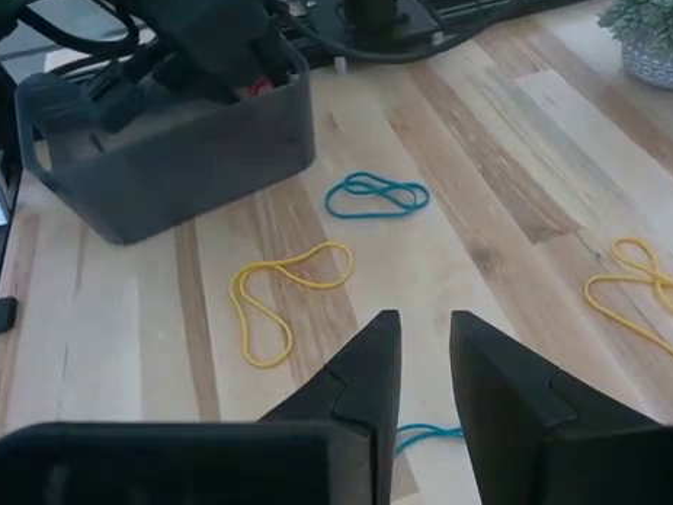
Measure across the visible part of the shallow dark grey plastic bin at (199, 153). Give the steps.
Real size ≈ 19.0 cm
Edges: (25, 167), (313, 128)
Size in pixels = √((313 - 25)² + (167 - 128)²) = 291 px
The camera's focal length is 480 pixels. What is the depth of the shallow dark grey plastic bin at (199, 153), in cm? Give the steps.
Distance from the camera = focal length × real size / size in pixels = 480 × 19.0 / 291 = 31.3 cm
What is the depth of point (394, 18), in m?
0.48
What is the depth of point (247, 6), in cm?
27.0
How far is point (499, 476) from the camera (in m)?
0.08
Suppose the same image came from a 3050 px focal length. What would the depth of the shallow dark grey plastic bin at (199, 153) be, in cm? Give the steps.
Distance from the camera = focal length × real size / size in pixels = 3050 × 19.0 / 291 = 199.1 cm
